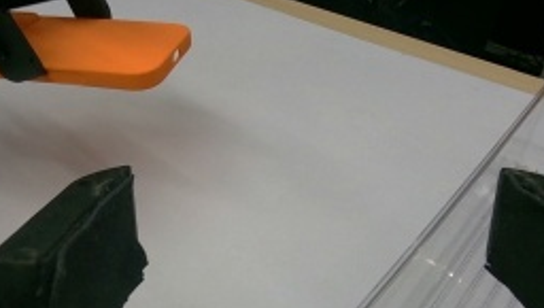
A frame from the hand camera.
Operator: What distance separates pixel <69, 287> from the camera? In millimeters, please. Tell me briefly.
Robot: The range from the camera to pixel <69, 287> is 67 mm.
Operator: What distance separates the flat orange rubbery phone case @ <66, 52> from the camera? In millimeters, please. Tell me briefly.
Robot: The range from the camera to the flat orange rubbery phone case @ <66, 52> is 267 mm.
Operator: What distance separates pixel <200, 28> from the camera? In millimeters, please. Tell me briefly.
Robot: The range from the camera to pixel <200, 28> is 527 mm.
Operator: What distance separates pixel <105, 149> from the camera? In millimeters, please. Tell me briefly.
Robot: The range from the camera to pixel <105, 149> is 337 mm.
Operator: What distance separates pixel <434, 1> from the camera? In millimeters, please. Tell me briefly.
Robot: The range from the camera to pixel <434, 1> is 1936 mm.
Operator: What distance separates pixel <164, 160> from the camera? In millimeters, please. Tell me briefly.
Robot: The range from the camera to pixel <164, 160> is 330 mm.
